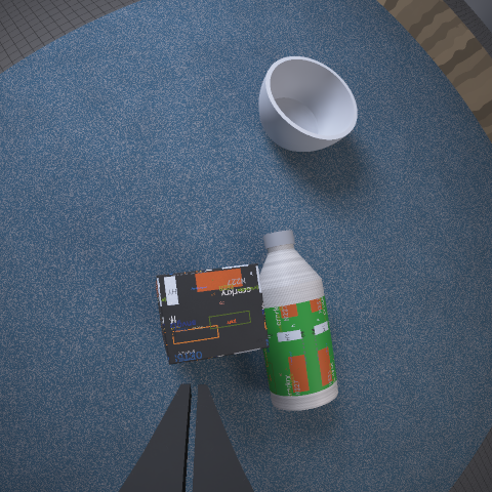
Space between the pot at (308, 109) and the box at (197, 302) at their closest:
16 centimetres
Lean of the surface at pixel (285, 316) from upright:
56 deg
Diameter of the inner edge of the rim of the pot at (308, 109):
10 centimetres
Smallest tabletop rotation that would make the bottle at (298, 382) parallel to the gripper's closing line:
80 deg
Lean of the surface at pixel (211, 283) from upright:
90 deg
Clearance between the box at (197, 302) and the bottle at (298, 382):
3 centimetres
